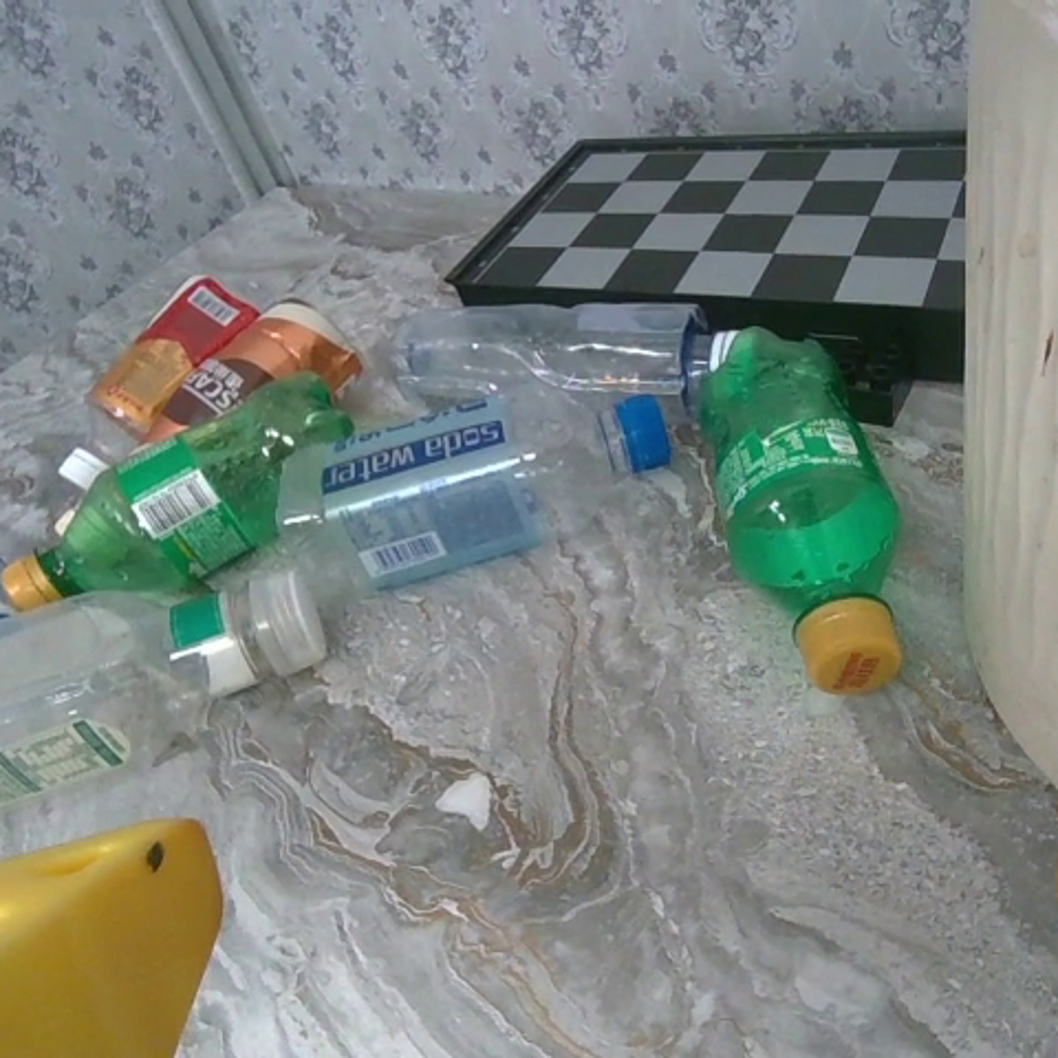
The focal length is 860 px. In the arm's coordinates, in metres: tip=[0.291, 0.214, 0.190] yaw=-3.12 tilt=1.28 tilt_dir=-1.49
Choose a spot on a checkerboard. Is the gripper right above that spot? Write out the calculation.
Checkerboard: pixel (761, 221)
Where the gripper would land: below the picture
Gap right in the picture ≈ 0.049 m
Gap up in the picture ≈ 0.405 m
Picture right, in the arm's axes = (cos(yaw), sin(yaw)) = (cos(-3.12), sin(-3.12)) = (-1.000, -0.022)
Picture up, in the arm's axes = (-sin(yaw), cos(yaw)) = (0.022, -1.000)
Move = gap right × picture right + gap up × picture up = 0.049 × (-1.000, -0.022) + 0.405 × (0.022, -1.000) = (-0.040, -0.406) m
Target = tip + move = (0.291, 0.214) + (-0.040, -0.406) = (0.251, -0.192) m
Distance to move = √((-0.040)² + (-0.406)²) = 0.408 m
Lined up (within 0.02 m)? 0.408 ≥ 0.02, so no
